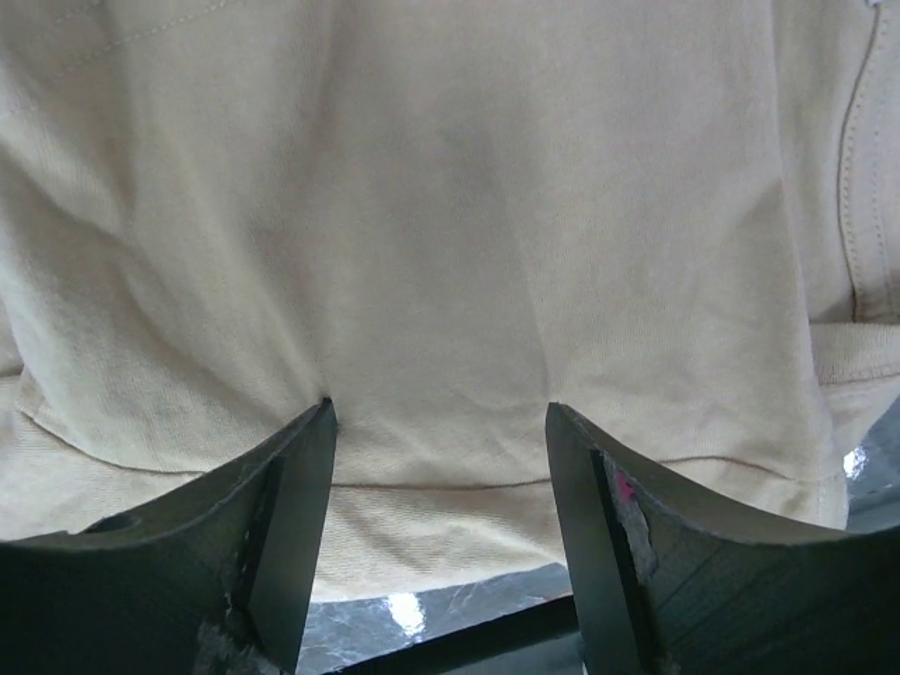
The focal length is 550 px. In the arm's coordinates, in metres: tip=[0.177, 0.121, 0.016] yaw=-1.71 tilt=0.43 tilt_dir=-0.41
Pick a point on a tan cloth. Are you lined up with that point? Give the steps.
Tan cloth: pixel (442, 217)
Where the gripper would land: (439, 410)
Error right in the picture ~ 0.003 m
Error up in the picture ~ 0.052 m
Picture right, in the arm's axes = (cos(yaw), sin(yaw)) = (cos(-1.71), sin(-1.71)) = (-0.139, -0.990)
Picture up, in the arm's axes = (-sin(yaw), cos(yaw)) = (0.990, -0.139)
Move = error right * picture right + error up * picture up = 0.003 * (-0.139, -0.990) + 0.052 * (0.990, -0.139) = (0.051, -0.010) m
New position = tip + move = (0.177, 0.121) + (0.051, -0.010) = (0.228, 0.111) m
Distance to move = sqrt(0.051**2 + (-0.010)**2) = 0.052 m
Lined up (within 0.02 m)? 0.052 >= 0.02, so no
